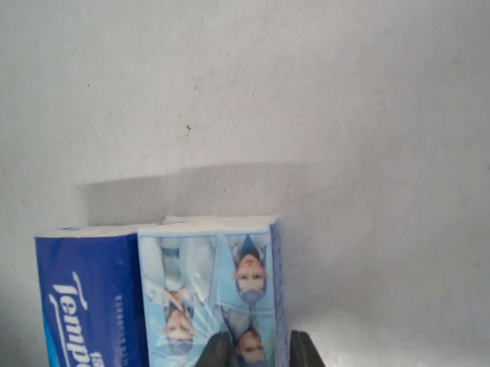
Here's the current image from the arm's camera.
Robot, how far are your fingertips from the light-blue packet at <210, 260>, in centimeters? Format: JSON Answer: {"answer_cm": 3.4}
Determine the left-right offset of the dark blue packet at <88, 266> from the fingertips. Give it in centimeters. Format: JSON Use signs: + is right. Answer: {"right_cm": -6.8}
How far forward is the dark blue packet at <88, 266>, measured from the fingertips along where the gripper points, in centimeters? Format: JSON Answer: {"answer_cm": 2.0}
